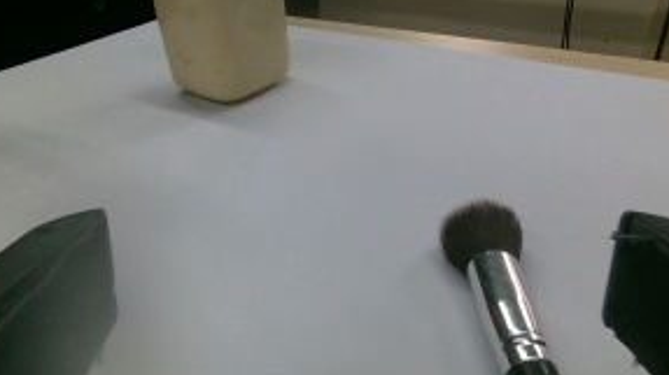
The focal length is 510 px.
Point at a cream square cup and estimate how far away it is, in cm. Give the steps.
Pixel: (220, 19)
Edge pixels: (162, 31), (284, 11)
Apparent span = sqrt((284 - 162)^2 + (31 - 11)^2) = 124 px
Real span ≈ 9.6 cm
Distance from the camera = focal length * real span / apparent span = 510 * 9.6 / 124 = 39.5 cm
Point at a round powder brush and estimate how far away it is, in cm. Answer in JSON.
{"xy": [509, 317], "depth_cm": 17.6}
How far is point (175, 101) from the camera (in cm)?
42.1
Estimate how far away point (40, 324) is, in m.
0.068
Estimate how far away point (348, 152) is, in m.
0.319
